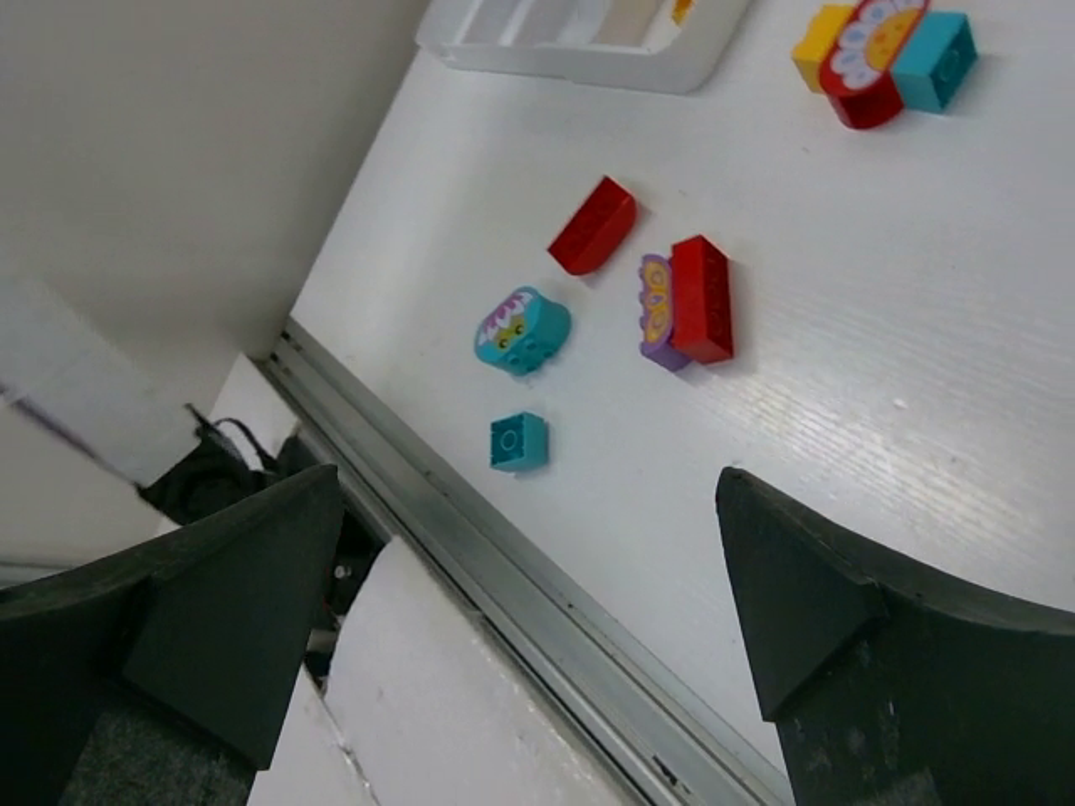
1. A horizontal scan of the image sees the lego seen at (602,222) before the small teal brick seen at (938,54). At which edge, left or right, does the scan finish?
right
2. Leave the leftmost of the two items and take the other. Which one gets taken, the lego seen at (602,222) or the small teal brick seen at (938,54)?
the small teal brick
